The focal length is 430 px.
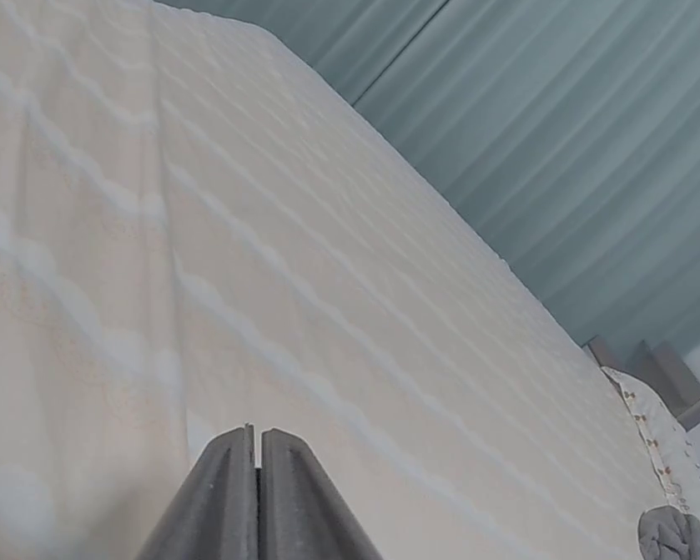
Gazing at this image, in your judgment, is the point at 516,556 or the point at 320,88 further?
the point at 320,88

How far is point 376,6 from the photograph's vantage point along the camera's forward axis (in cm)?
122.4

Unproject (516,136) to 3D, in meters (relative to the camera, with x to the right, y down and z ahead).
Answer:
(0.561, -0.455, 1.365)

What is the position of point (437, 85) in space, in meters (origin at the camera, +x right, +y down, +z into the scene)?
(0.297, -0.609, 1.304)

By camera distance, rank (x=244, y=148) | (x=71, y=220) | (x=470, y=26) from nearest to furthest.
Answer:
(x=71, y=220)
(x=244, y=148)
(x=470, y=26)

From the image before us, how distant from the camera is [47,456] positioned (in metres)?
0.12

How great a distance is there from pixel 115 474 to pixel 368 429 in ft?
0.53

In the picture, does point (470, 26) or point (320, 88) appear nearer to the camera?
point (320, 88)

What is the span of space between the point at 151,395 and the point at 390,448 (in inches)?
6.37

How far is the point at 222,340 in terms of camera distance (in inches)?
8.52

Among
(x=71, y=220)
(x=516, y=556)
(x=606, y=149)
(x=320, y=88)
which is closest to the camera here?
(x=71, y=220)

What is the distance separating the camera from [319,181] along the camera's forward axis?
0.49 metres

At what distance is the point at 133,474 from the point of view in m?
0.14

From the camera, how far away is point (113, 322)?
16.8 cm

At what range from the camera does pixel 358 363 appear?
30.4cm

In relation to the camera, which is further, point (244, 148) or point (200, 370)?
point (244, 148)

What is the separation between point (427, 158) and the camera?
4.609 feet

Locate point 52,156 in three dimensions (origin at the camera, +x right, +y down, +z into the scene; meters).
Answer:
(-0.161, -0.065, 0.192)

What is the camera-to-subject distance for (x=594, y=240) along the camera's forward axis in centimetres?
151.2

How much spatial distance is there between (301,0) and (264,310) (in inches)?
53.06

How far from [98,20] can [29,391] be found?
0.39 m

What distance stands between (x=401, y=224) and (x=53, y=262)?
527mm

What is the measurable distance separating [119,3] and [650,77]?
159.7 cm
